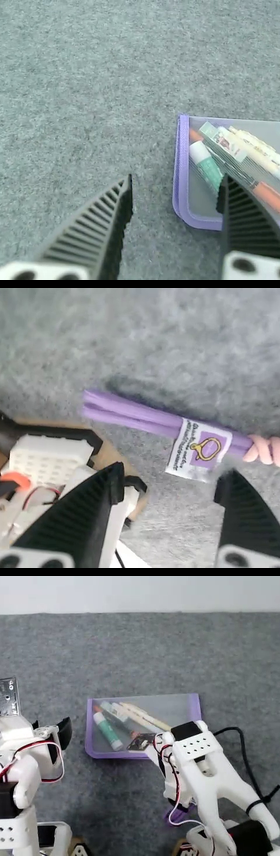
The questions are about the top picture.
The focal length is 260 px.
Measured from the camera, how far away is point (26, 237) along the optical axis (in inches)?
10.30

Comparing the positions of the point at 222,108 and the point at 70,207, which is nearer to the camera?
the point at 70,207

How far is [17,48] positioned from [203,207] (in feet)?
1.010

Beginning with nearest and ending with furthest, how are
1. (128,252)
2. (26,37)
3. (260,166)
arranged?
(128,252) → (260,166) → (26,37)

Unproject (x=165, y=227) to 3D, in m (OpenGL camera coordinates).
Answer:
(0.026, -0.089, -0.267)

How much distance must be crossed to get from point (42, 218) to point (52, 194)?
24mm

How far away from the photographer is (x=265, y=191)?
0.931 ft

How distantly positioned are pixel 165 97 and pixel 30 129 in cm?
16.4

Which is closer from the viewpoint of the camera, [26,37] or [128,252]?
[128,252]

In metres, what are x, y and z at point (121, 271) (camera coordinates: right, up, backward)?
(-0.017, -0.124, -0.251)

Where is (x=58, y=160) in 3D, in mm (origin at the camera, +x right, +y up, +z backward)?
(-89, -23, -294)

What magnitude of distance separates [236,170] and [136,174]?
0.113 metres

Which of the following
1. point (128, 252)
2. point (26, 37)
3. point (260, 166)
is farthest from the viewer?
point (26, 37)

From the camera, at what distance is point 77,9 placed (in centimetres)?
38.9

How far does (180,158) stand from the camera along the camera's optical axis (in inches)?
11.09

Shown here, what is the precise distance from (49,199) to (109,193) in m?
0.184

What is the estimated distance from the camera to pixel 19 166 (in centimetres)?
29.0

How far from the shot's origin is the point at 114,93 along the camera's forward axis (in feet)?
1.091

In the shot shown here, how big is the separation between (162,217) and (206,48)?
9.52 inches

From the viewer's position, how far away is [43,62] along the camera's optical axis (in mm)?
348

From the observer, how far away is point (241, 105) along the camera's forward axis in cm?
33.1

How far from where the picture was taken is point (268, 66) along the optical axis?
1.176 ft

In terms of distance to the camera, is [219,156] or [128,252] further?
[219,156]
